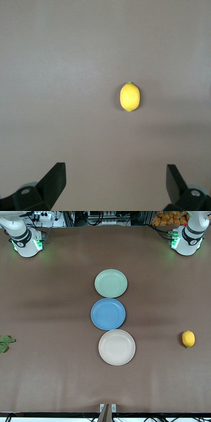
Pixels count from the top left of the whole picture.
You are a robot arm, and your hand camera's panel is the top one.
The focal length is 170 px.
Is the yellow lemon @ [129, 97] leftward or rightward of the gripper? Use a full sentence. To grasp the yellow lemon @ [129, 97], the jaws have to slide right.
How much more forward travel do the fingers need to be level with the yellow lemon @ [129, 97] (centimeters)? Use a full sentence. The axial distance from the jaws to the yellow lemon @ [129, 97] is 35.8 centimeters.
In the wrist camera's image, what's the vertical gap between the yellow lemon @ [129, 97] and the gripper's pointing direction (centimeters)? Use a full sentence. In the wrist camera image, the vertical offset of the yellow lemon @ [129, 97] from the gripper's pointing line is 6.4 centimeters up.
